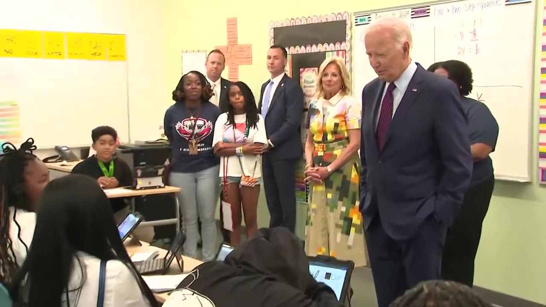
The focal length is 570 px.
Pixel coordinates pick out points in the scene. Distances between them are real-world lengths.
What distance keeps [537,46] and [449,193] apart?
1.73 meters

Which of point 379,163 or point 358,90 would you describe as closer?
point 379,163

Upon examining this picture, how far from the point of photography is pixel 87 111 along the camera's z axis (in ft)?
21.7

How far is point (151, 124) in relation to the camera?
7.05m

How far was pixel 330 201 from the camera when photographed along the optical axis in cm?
413

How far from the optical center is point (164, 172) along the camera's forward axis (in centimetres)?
446

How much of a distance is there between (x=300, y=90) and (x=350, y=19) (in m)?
0.70

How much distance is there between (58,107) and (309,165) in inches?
136

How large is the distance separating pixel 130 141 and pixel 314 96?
3.25m

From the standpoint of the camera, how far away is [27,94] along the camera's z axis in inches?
245

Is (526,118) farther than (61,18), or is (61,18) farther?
(61,18)

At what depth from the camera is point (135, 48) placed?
22.5 ft

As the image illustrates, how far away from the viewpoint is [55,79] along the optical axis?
636 cm

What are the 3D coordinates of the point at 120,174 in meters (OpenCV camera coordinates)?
(-1.18, 0.16, 4.45)

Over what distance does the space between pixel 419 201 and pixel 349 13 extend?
270cm

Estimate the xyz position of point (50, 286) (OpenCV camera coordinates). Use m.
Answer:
(-0.64, 0.39, 1.67)

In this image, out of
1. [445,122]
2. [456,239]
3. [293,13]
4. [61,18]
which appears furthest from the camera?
[61,18]

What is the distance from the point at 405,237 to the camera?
2262mm

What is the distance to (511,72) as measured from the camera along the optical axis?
140 inches

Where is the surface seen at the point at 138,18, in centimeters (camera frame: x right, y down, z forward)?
(-161, -162, 686)

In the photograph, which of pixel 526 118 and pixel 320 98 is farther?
pixel 320 98

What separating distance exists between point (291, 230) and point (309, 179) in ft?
2.27

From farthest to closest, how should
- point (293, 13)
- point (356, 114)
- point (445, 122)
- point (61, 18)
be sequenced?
point (61, 18) → point (293, 13) → point (356, 114) → point (445, 122)
